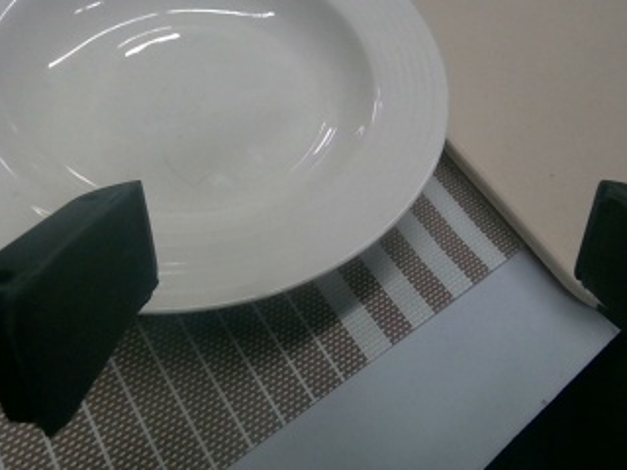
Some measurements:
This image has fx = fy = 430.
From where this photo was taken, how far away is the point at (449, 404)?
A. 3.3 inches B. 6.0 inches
B
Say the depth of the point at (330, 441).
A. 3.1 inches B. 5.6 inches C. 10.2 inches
B
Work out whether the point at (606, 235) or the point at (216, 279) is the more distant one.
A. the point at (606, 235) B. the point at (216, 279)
B
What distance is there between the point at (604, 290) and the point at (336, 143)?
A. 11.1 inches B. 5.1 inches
B
